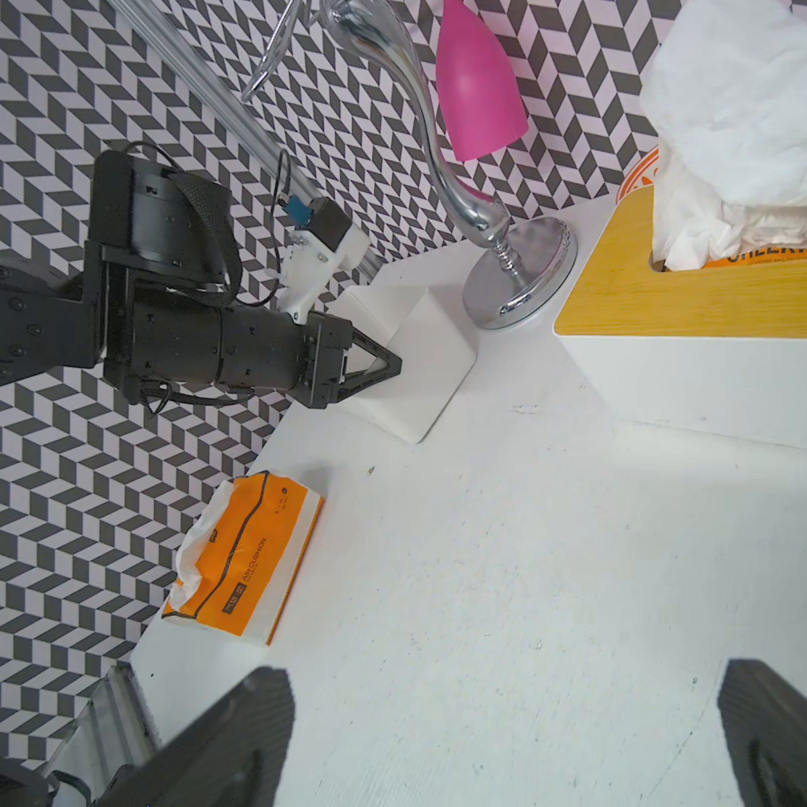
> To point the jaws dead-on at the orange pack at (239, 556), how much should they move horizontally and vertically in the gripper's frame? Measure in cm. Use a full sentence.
The alignment correction needed for the orange pack at (239, 556) in the gripper's own frame is 23.2 centimetres left and 22.2 centimetres down.
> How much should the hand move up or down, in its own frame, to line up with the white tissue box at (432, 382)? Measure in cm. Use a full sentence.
The gripper's vertical error to the white tissue box at (432, 382), expressed in its own frame, is 8.6 centimetres down.
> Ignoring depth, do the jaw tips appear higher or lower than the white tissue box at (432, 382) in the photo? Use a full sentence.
In the photo, the jaw tips appear lower than the white tissue box at (432, 382).
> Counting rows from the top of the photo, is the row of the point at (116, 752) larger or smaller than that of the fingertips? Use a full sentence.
The row number is larger for the point at (116, 752).
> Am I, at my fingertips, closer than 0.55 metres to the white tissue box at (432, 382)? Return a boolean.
true
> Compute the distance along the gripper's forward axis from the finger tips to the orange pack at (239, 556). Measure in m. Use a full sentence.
The forward offset of the orange pack at (239, 556) from the gripper's fingertips along the tool axis is 0.276 metres.
